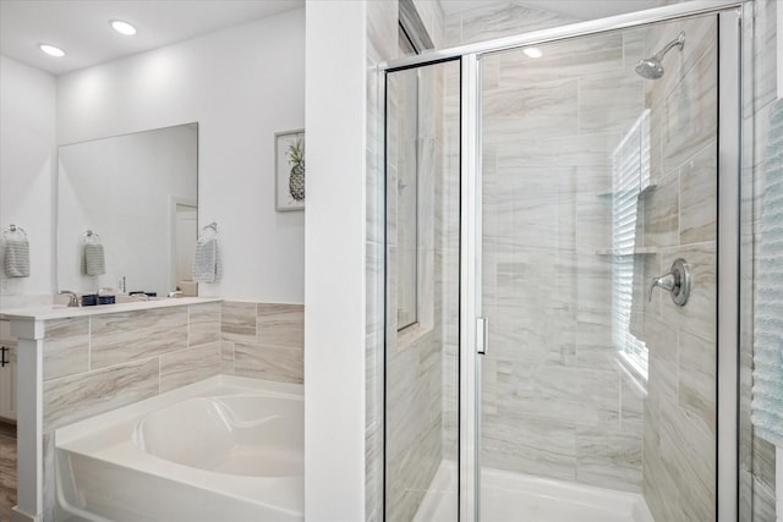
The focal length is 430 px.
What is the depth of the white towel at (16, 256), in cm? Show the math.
Endpoints: (16, 240), (16, 278)
Actual span ≈ 27.5 cm
Span in the image = 278 - 240 = 38 px
Depth = focal length * actual span / span in the image = 430 * 27.5 / 38 = 311.2 cm
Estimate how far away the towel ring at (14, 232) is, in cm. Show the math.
Endpoints: (3, 231), (26, 237)
Actual span ≈ 17.8 cm
Span in the image = sqrt((26 - 3)^2 + (237 - 231)^2) = 24 px
Depth = focal length * actual span / span in the image = 430 * 17.8 / 24 = 318.9 cm
